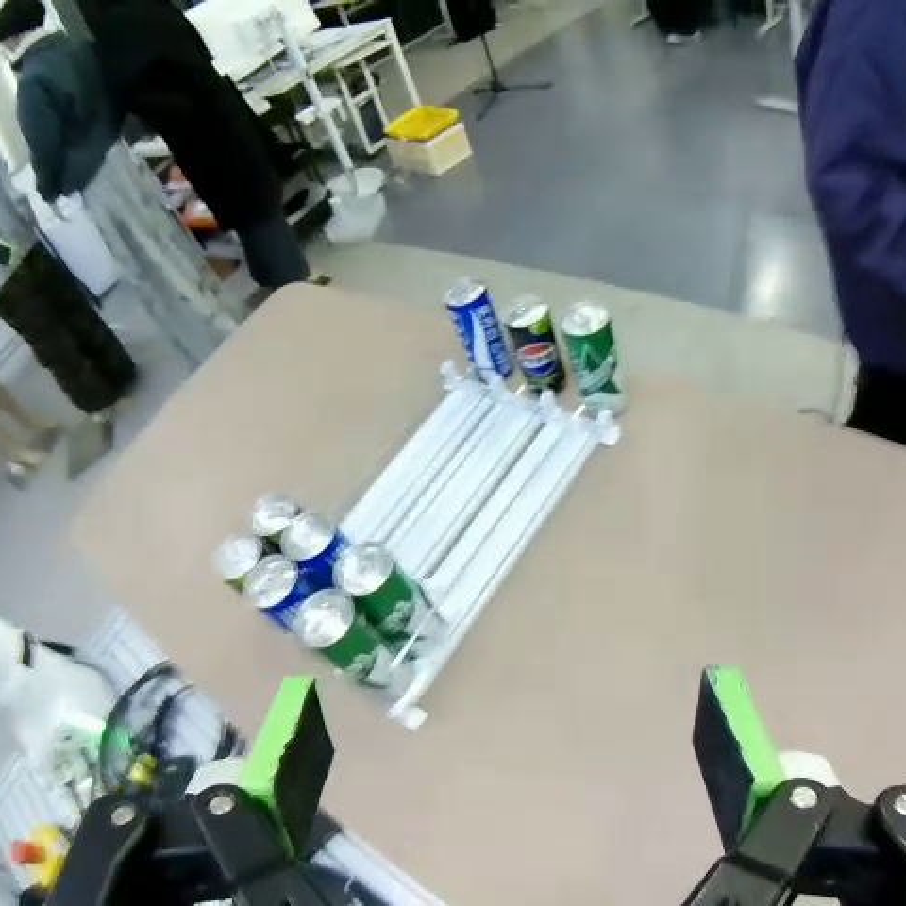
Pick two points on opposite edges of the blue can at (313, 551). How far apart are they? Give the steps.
Actual size ≈ 4.8 cm
Opposite edges: (298, 568), (336, 529)
Size in the image = √((336 - 298)² + (568 - 529)²) = 54 px
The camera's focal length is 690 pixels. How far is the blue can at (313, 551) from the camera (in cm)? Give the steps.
Depth = focal length · actual size / size in the image = 690 · 4.8 / 54 = 61.3 cm
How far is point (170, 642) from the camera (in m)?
0.733
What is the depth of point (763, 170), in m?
2.563
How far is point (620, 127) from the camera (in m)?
3.062
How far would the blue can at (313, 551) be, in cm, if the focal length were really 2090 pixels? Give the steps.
Depth = focal length · actual size / size in the image = 2090 · 4.8 / 54 = 185.8 cm
